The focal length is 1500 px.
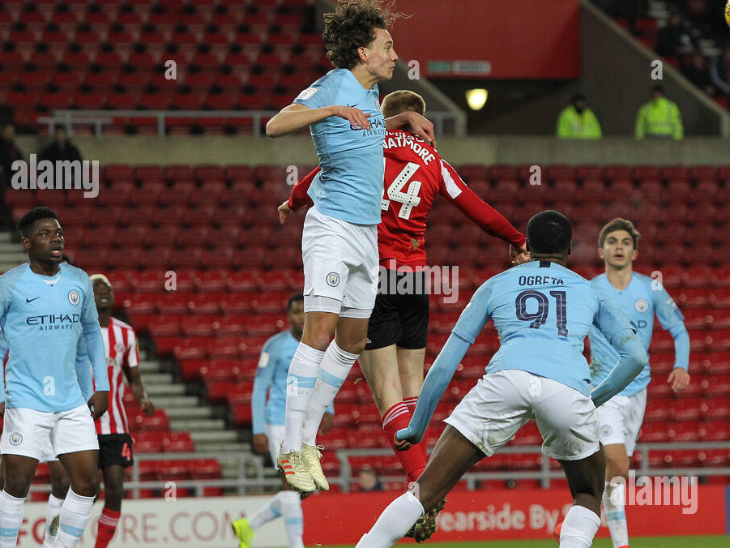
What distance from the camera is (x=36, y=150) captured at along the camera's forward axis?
2162 cm

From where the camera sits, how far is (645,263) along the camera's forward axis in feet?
70.9

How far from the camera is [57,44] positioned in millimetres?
23634

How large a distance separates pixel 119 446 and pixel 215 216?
932 centimetres

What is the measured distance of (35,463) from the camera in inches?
381

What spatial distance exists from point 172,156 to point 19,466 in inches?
508

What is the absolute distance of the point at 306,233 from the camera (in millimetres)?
7998

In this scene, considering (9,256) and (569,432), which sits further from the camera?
(9,256)

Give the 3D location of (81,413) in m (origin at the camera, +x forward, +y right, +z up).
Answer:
(9.79, -1.84, -0.91)

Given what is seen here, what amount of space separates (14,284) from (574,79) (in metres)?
19.2

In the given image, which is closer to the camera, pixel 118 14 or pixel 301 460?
pixel 301 460

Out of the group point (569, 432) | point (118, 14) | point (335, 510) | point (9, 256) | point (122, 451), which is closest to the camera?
point (569, 432)

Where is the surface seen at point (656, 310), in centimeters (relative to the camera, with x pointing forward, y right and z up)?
(1176, 230, -29)

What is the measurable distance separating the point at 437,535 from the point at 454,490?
1.89 feet

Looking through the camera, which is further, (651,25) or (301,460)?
(651,25)

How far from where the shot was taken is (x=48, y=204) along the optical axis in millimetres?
20740

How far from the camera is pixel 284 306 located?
20042 mm

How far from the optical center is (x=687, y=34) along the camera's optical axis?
25670 millimetres

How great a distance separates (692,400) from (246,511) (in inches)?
276

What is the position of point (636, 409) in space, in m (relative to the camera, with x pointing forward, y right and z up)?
(11.80, 2.15, -1.07)

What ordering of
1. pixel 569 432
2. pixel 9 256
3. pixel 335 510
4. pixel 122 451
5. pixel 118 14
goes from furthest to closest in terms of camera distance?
pixel 118 14 > pixel 9 256 > pixel 335 510 > pixel 122 451 > pixel 569 432

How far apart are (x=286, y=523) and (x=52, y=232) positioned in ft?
15.9

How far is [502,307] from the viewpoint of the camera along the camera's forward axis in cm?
762
